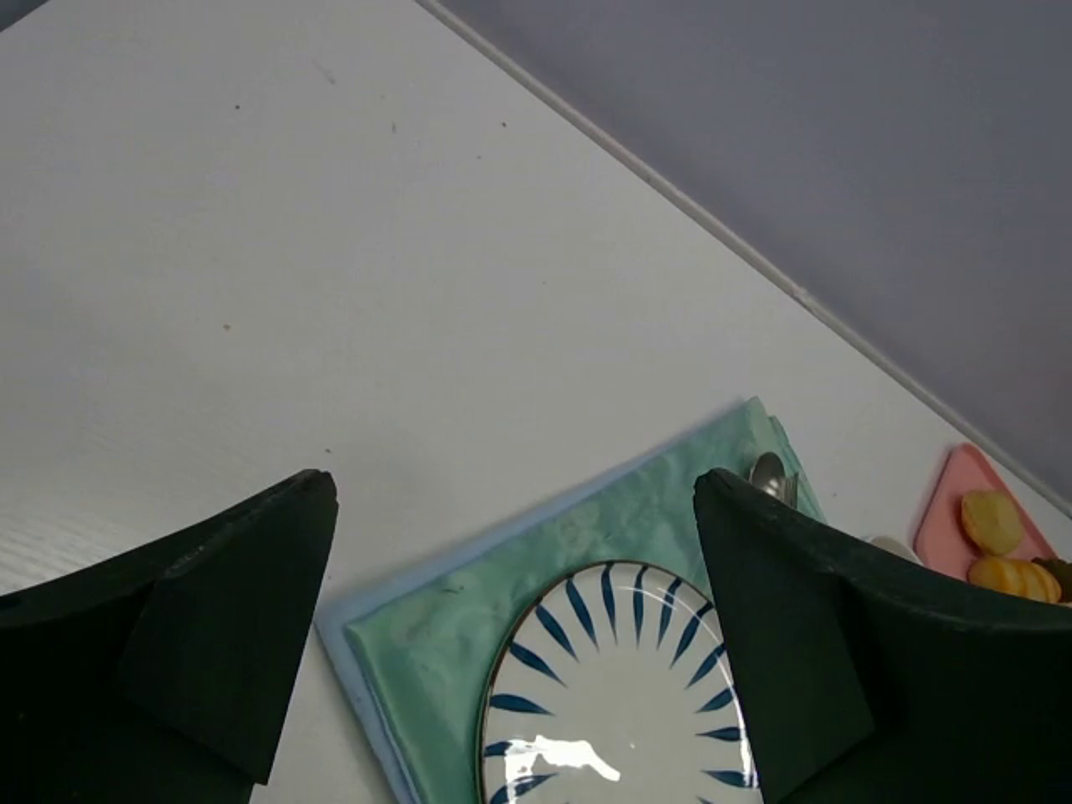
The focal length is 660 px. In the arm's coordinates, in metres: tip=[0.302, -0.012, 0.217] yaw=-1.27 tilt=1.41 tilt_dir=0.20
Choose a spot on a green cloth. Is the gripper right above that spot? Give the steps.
Green cloth: at (426, 649)
Where the gripper would land: (300, 626)
Error right in the image ≈ 0.060 m
Error up in the image ≈ -0.007 m
Image right, in the arm's axes = (cos(yaw), sin(yaw)) = (cos(-1.27), sin(-1.27)) = (0.296, -0.955)
Image up, in the arm's axes = (-sin(yaw), cos(yaw)) = (0.955, 0.296)
Move = error right × image right + error up × image up = 0.060 × (0.296, -0.955) + (-0.007) × (0.955, 0.296) = (0.011, -0.059) m
Target = tip + move = (0.302, -0.012) + (0.011, -0.059) = (0.313, -0.071) m
Length of the move = √(0.011² + (-0.059)²) = 0.060 m
Lined up (within 0.02 m)? 0.060 ≥ 0.02, so no
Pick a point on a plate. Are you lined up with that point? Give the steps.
Plate: at (612, 699)
Where the gripper would land: (300, 626)
Error right in the image ≈ 0.177 m
Error up in the image ≈ -0.024 m
Image right, in the arm's axes = (cos(yaw), sin(yaw)) = (cos(-1.27), sin(-1.27)) = (0.296, -0.955)
Image up, in the arm's axes = (-sin(yaw), cos(yaw)) = (0.955, 0.296)
Move = error right × image right + error up × image up = 0.177 × (0.296, -0.955) + (-0.024) × (0.955, 0.296) = (0.029, -0.176) m
Target = tip + move = (0.302, -0.012) + (0.029, -0.176) = (0.331, -0.188) m
Length of the move = √(0.029² + (-0.176)²) = 0.178 m
Lined up (within 0.02 m)? 0.178 ≥ 0.02, so no
